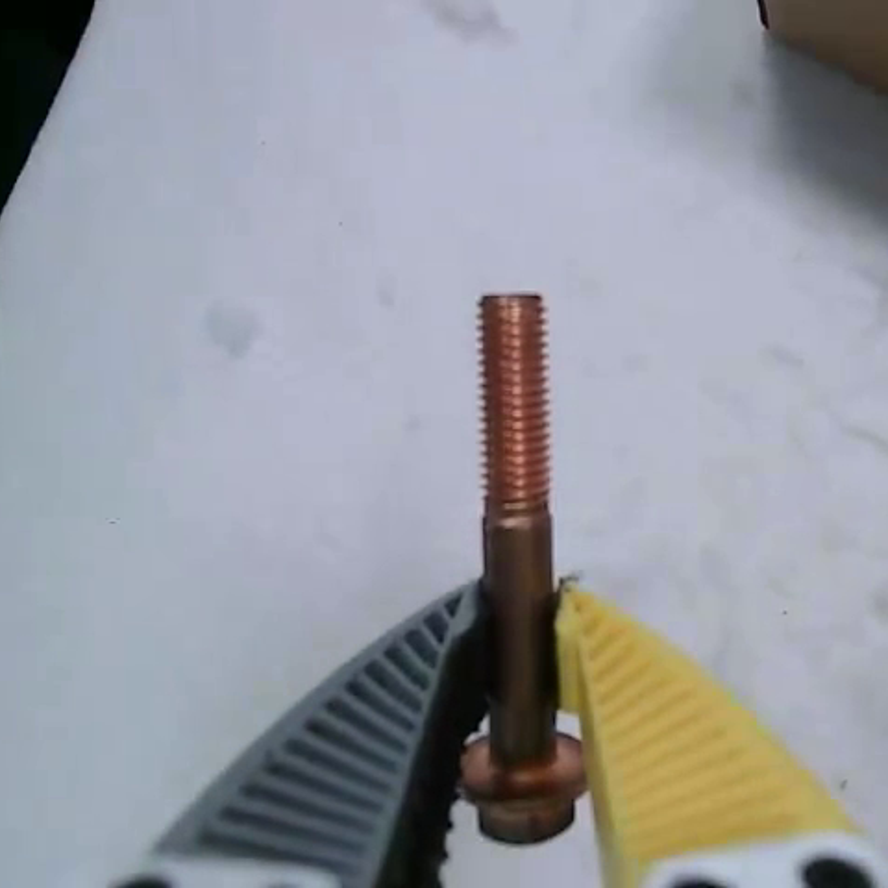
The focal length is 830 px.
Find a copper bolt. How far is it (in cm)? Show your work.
Pixel: (515, 502)
Edges: (523, 295), (523, 842)
Apparent span = 842 - 295 = 547 px
True span ≈ 7.5 cm
Distance = focal length * true span / apparent span = 830 * 7.5 / 547 = 11.4 cm
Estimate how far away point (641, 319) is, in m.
0.21
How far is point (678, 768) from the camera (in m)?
0.09
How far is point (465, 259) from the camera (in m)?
0.23
